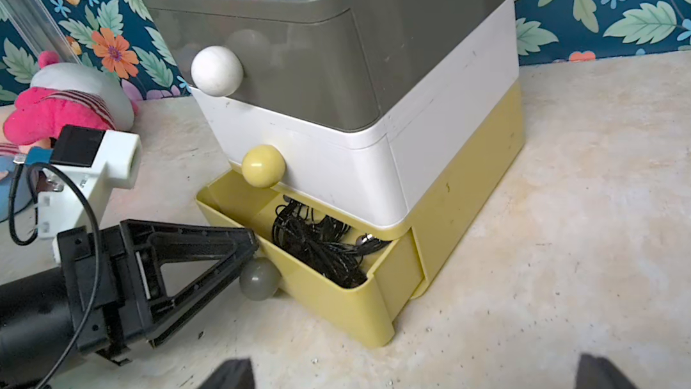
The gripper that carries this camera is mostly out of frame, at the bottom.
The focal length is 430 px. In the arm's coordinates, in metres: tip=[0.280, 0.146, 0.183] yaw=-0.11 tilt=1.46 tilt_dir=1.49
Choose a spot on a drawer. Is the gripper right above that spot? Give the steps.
Drawer: pixel (367, 61)
Spot straight below the gripper: below the picture
Gap right in the picture ≈ -0.019 m
Gap up in the picture ≈ 0.153 m
Picture right, in the arm's axes = (cos(yaw), sin(yaw)) = (cos(-0.11), sin(-0.11)) = (0.994, -0.110)
Picture up, in the arm's axes = (-sin(yaw), cos(yaw)) = (0.110, 0.994)
Move = gap right × picture right + gap up × picture up = -0.019 × (0.994, -0.110) + 0.153 × (0.110, 0.994) = (-0.002, 0.154) m
New position = tip + move = (0.280, 0.146) + (-0.002, 0.154) = (0.278, 0.300) m
Length of the move = √((-0.002)² + 0.154²) = 0.154 m
Lined up (within 0.02 m)? 0.154 ≥ 0.02, so no
